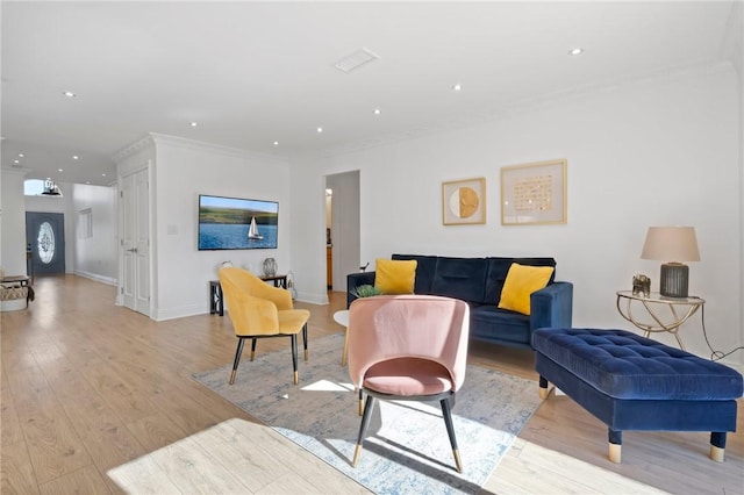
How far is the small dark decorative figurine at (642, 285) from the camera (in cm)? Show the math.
Endpoints: (641, 273), (641, 296)
Actual size ≈ 18.8 cm
Size in the image = 296 - 273 = 23 px
Focal length ≈ 350 px
Depth = focal length × actual size / size in the image = 350 × 18.8 / 23 = 286.1 cm
